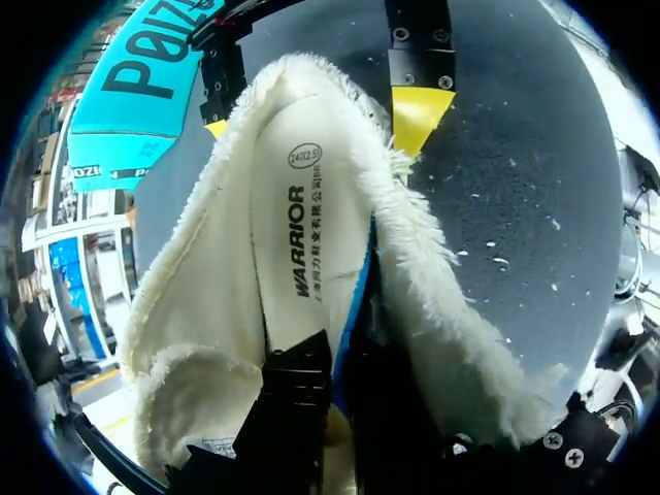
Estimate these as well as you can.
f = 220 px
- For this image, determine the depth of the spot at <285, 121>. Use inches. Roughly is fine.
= 3
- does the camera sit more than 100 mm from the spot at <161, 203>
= Yes
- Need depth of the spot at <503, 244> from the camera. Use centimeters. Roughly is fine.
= 8
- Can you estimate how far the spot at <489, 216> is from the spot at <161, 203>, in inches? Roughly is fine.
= 11
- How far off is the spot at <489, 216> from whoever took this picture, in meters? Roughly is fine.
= 0.08
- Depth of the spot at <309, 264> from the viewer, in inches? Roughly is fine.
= 4
